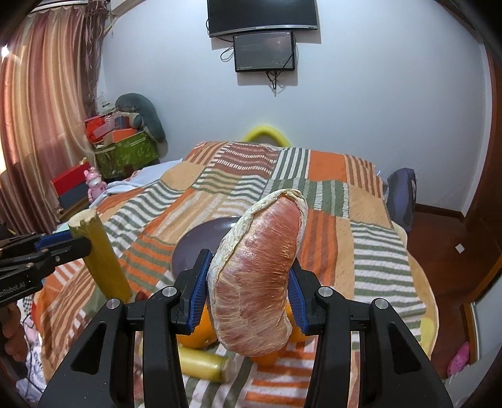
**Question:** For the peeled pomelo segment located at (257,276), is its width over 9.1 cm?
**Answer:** No

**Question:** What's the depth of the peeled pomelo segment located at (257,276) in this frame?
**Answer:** About 8.9 cm from the camera.

